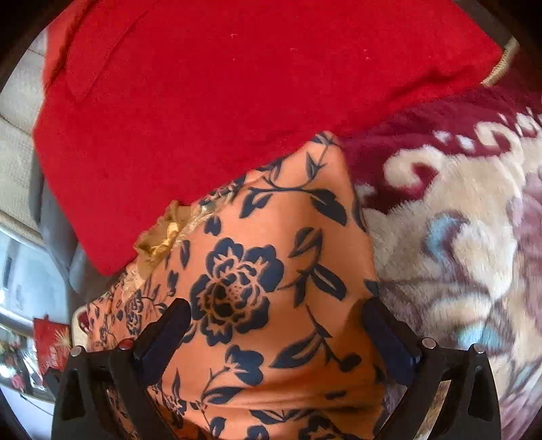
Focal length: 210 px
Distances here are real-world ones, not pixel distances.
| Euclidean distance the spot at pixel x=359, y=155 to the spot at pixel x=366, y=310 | 0.15 metres |
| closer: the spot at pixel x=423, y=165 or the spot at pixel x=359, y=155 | The spot at pixel x=423, y=165 |
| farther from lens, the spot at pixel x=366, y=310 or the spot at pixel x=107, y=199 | The spot at pixel x=107, y=199 |
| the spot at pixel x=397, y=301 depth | 0.12 metres |
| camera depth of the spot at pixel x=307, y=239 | 0.12 metres |
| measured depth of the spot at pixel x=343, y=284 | 0.11 metres |
